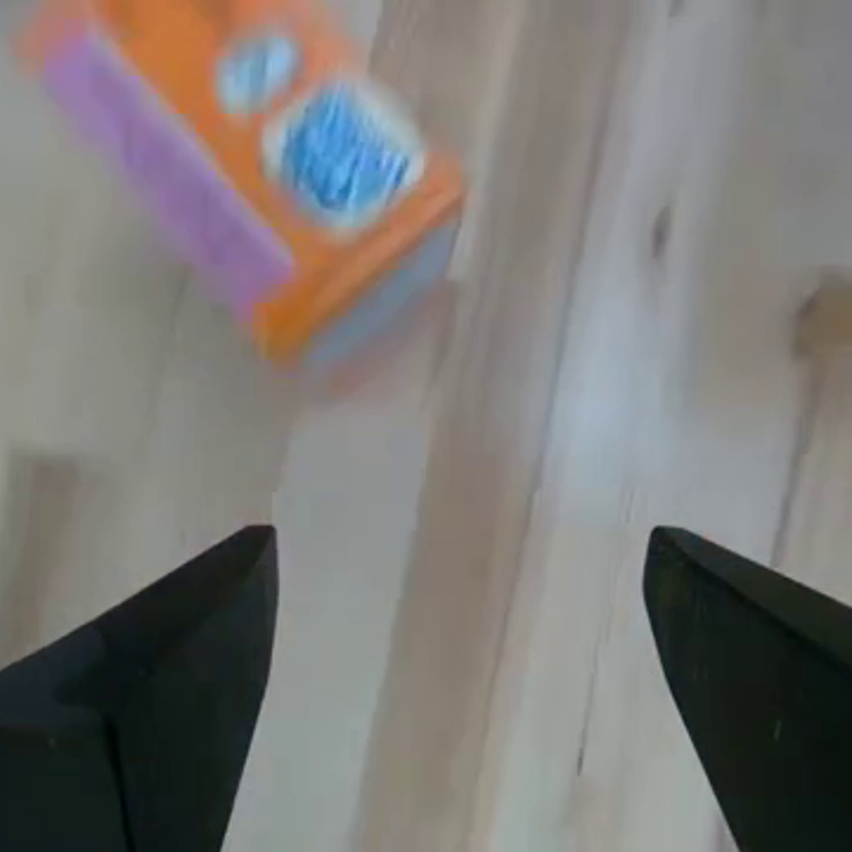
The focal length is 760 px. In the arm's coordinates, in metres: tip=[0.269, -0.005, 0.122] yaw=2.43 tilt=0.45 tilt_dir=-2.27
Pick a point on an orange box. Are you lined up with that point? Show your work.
Orange box: at (273, 155)
Where the gripper would land: (432, 527)
Gap right in the image ≈ -0.027 m
Gap up in the image ≈ 0.056 m
Image right, in the arm's axes = (cos(yaw), sin(yaw)) = (cos(2.43), sin(2.43)) = (-0.757, 0.653)
Image up, in the arm's axes = (-sin(yaw), cos(yaw)) = (-0.653, -0.757)
Move = gap right · image right + gap up · image up = -0.027 · (-0.757, 0.653) + 0.056 · (-0.653, -0.757) = (-0.016, -0.060) m
Goal = tip + move = (0.269, -0.005) + (-0.016, -0.060) = (0.253, -0.065) m
Distance to move = √((-0.016)² + (-0.060)²) = 0.062 m
Lined up (within 0.02 m)? 0.062 ≥ 0.02, so no
